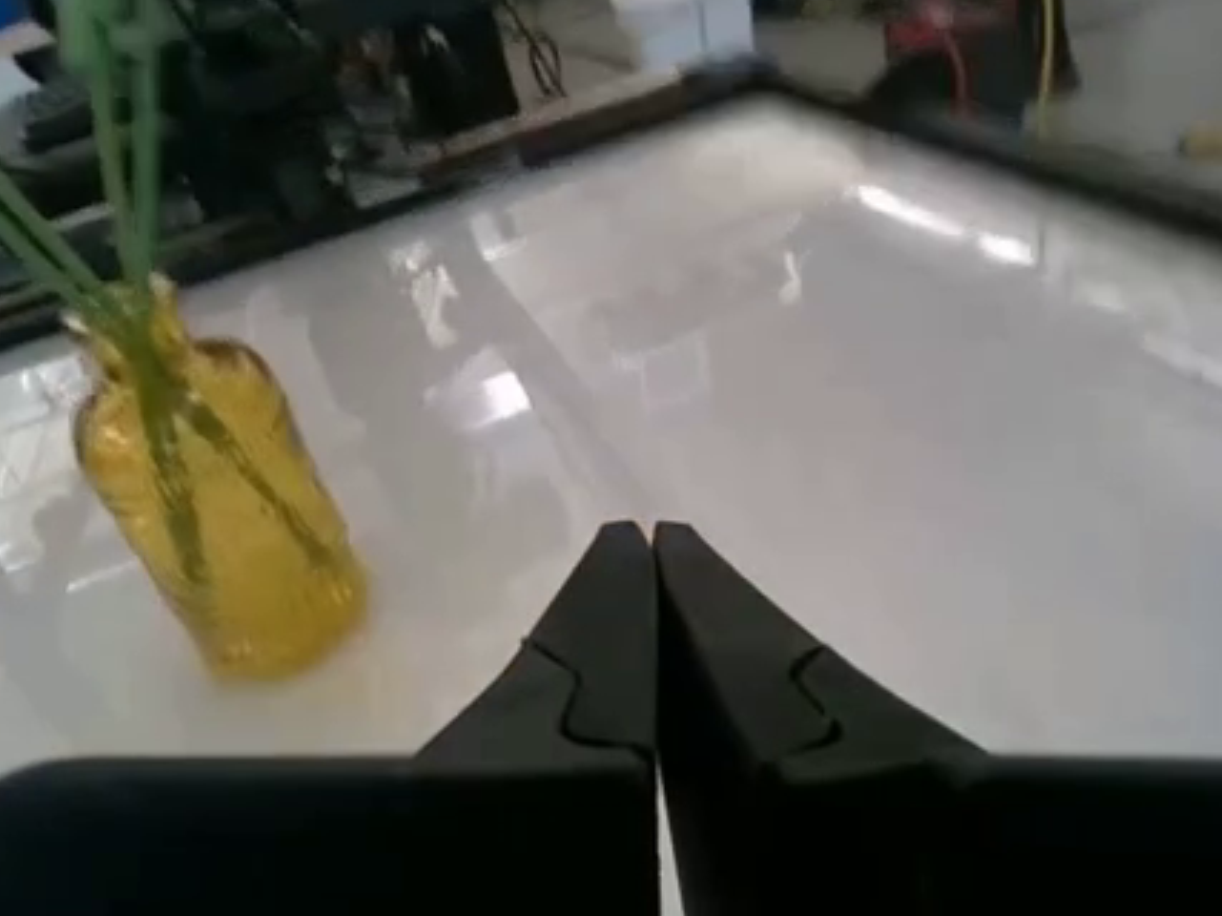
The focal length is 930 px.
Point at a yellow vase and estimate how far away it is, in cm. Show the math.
Location: (253, 568)
Opposite edges: (125, 531), (298, 441)
Size in pixels = sqrt((298 - 125)^2 + (531 - 441)^2) = 195 px
Real size ≈ 5.9 cm
Depth = focal length * real size / size in pixels = 930 * 5.9 / 195 = 28.1 cm
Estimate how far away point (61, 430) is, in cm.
50.9
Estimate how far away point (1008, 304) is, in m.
0.380
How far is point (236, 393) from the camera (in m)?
0.286
